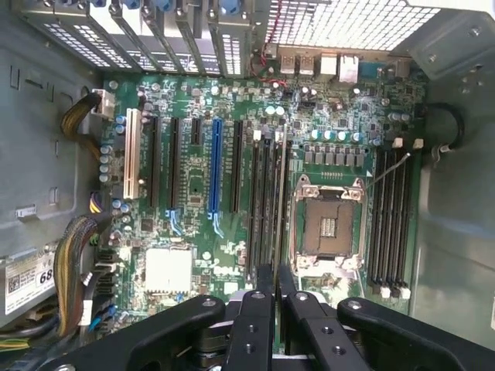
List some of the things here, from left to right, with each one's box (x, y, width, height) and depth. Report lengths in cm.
1. black cable: [0, 315, 58, 24], 23.1 cm
2. yellow black cable bundle: [53, 212, 58, 127], 22.6 cm
3. yellow black cable bundle: [61, 93, 40, 66], 23.0 cm
4. yellow black cable bundle: [90, 192, 14, 21], 26.7 cm
5. green motherboard: [101, 63, 325, 266], 30.2 cm
6. white expansion slot: [123, 109, 19, 90], 28.2 cm
7. black memory slot: [148, 117, 14, 92], 29.1 cm
8. black memory slot: [167, 118, 14, 91], 29.5 cm
9. black memory slot: [191, 118, 11, 27], 29.4 cm
10. blue expansion slot: [207, 118, 17, 120], 29.5 cm
11. black memory slot: [230, 121, 14, 92], 29.5 cm
12. black memory slot: [245, 142, 14, 133], 30.2 cm
13. black memory slot: [257, 139, 17, 125], 30.3 cm
14. black memory slot: [279, 141, 13, 118], 30.3 cm
15. black memory slot: [367, 150, 18, 136], 30.6 cm
16. black memory slot: [377, 152, 18, 132], 30.0 cm
17. black memory slot: [398, 156, 17, 128], 30.3 cm
18. black cable: [427, 102, 38, 48], 25.3 cm

